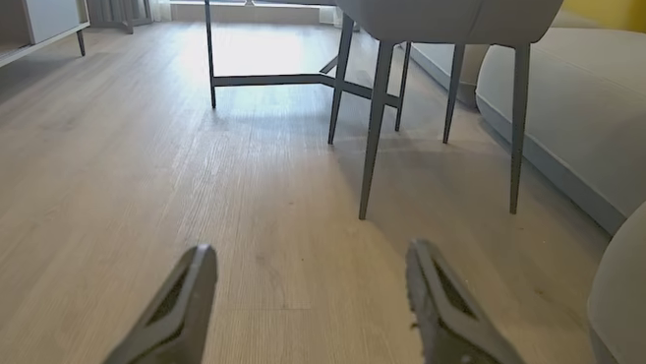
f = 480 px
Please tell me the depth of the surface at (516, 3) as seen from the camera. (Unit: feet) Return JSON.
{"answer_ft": 3.2}
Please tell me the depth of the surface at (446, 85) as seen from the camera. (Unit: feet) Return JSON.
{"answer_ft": 6.9}
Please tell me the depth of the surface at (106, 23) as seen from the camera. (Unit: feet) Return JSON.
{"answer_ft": 11.5}
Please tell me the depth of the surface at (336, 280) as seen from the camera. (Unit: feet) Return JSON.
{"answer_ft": 3.1}
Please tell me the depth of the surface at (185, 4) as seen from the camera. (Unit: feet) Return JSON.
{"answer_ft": 12.6}
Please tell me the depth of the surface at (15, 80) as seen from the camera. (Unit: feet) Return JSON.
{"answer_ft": 7.5}
